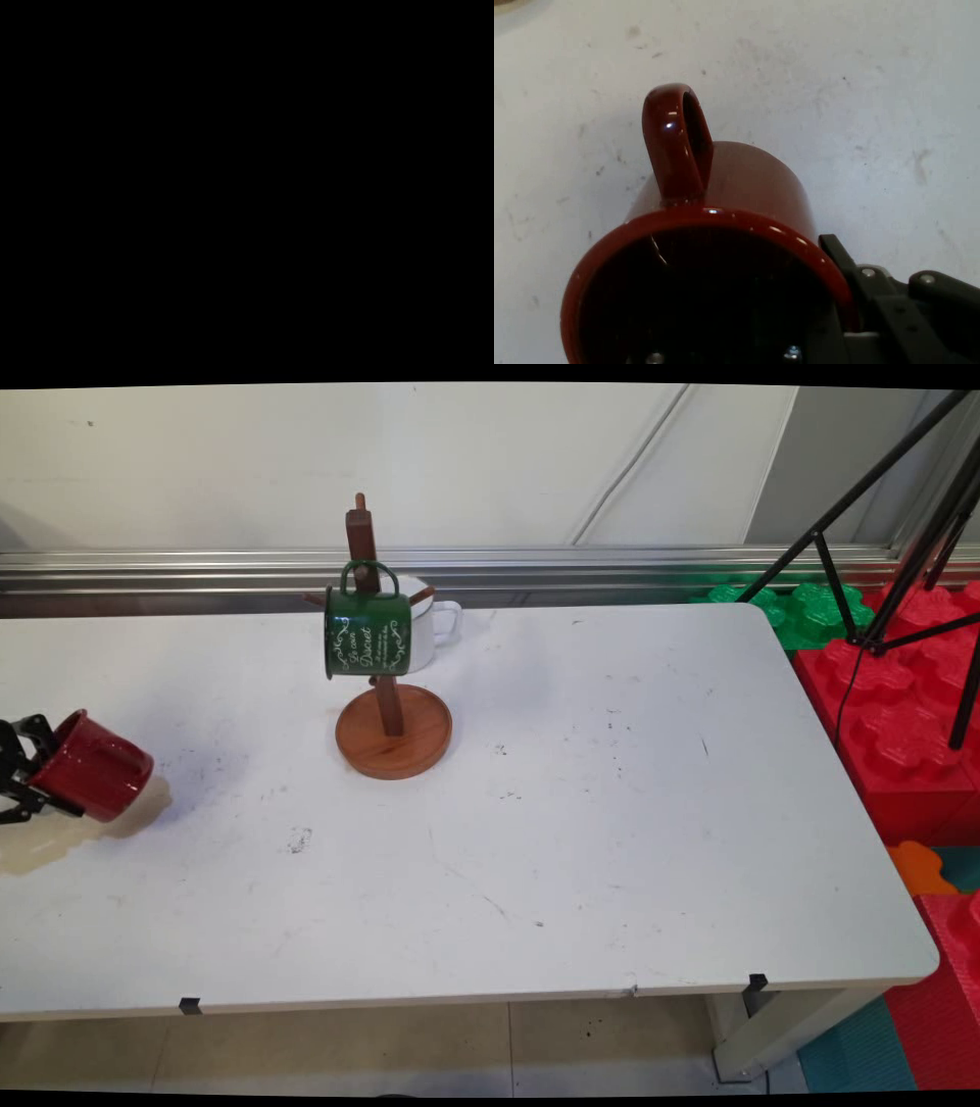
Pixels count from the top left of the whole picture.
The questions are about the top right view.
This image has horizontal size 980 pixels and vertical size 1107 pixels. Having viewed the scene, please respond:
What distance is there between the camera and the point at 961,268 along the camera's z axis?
9.83 inches

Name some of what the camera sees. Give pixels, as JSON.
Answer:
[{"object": "red mug", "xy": [723, 250]}, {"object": "black linkage", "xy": [907, 310]}]

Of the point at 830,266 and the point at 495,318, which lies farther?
the point at 495,318

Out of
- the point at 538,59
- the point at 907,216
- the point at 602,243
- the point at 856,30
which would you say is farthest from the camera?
the point at 538,59

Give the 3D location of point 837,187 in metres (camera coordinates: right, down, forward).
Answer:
(0.059, 0.004, 0.271)

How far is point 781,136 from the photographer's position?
0.284 metres

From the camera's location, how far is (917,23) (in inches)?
11.14

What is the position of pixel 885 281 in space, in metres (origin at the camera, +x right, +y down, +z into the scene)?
(0.043, 0.029, 0.133)

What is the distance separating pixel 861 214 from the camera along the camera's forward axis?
0.266 meters

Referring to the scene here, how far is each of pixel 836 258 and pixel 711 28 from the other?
208mm

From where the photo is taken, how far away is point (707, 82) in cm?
30.1

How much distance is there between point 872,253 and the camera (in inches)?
10.23

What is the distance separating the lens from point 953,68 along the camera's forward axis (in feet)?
0.898

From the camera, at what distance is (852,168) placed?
27.2cm

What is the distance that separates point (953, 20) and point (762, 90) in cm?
12.1

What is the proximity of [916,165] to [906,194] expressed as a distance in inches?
0.72

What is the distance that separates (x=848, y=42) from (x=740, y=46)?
68 mm

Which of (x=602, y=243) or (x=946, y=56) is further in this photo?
(x=946, y=56)
